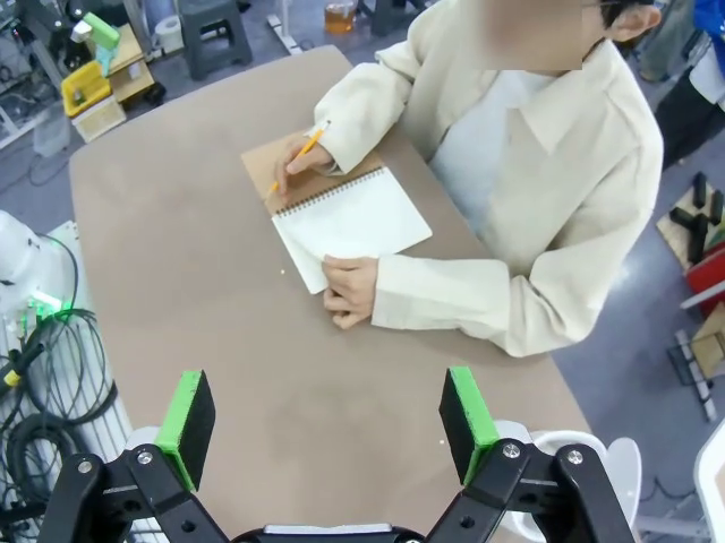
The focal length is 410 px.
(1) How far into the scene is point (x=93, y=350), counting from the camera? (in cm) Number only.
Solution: 65.6
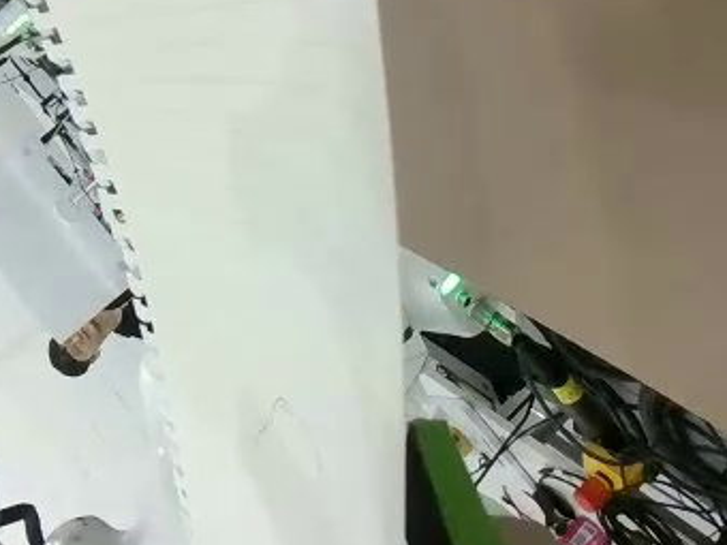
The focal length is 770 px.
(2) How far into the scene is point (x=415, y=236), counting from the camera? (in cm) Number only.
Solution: 61.2
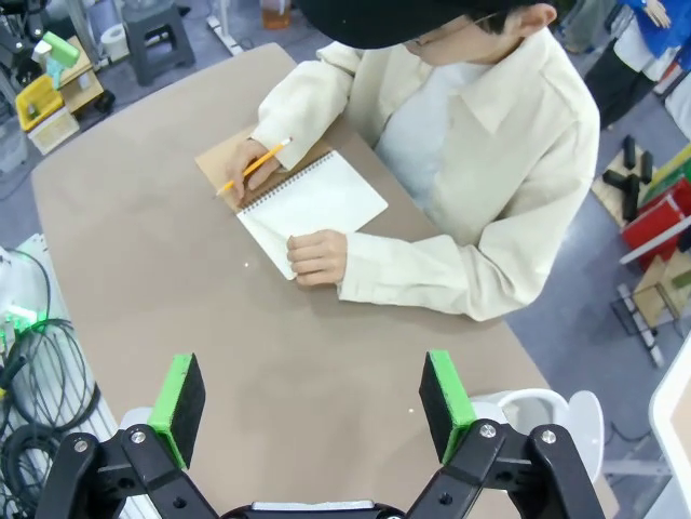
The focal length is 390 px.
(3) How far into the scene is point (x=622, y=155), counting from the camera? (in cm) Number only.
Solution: 198.2
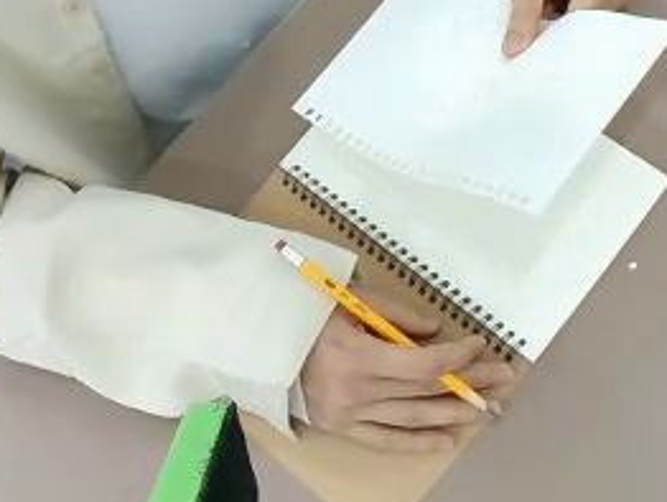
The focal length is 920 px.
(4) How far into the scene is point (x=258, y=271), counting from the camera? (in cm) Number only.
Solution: 52.2
